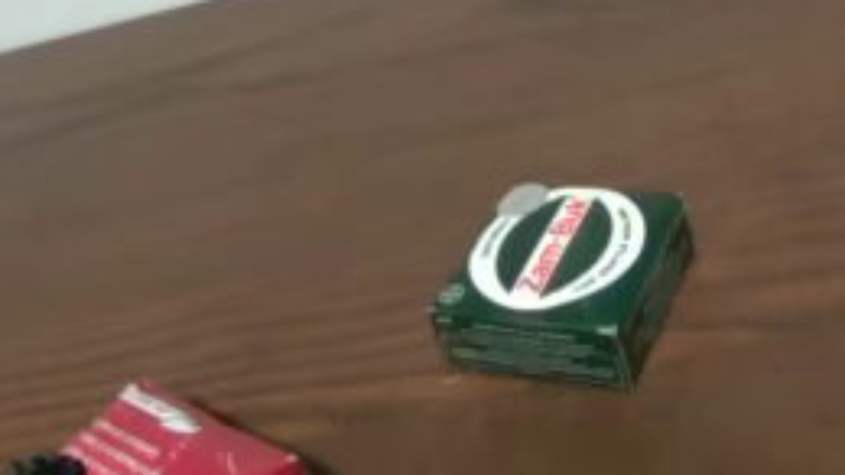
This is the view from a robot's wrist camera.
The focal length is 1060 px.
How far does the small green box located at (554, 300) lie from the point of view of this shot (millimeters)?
Somewhere near 311 mm.
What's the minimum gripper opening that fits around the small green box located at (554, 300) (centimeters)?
Around 6.6 cm across.
